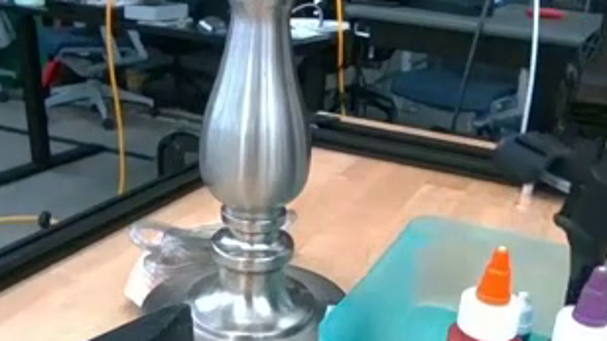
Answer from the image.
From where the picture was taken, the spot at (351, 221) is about 24.1 inches away.
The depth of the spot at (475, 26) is 52.8 inches.
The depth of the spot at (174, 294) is 14.9 inches.
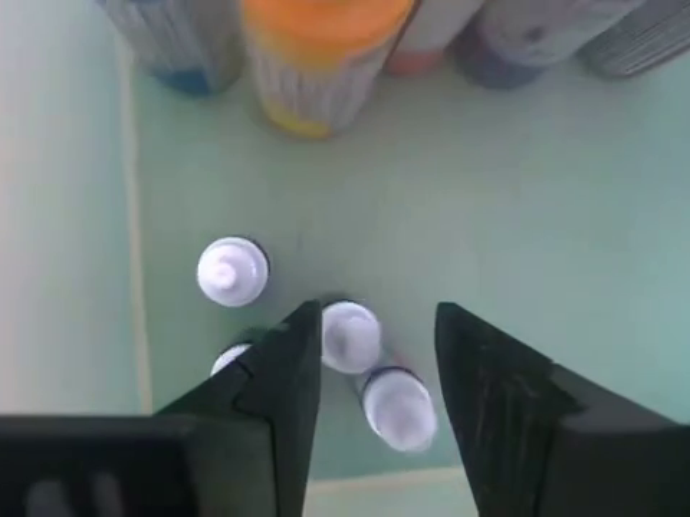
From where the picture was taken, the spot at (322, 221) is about 6.0 inches away.
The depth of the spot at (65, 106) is 5.6 inches.
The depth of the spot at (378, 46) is 3.4 inches.
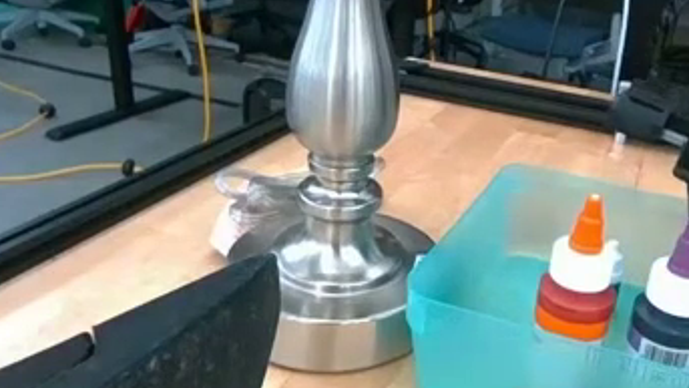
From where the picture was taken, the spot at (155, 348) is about 3.1 inches away.
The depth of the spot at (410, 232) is 16.5 inches.
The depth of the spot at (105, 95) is 124.0 inches.
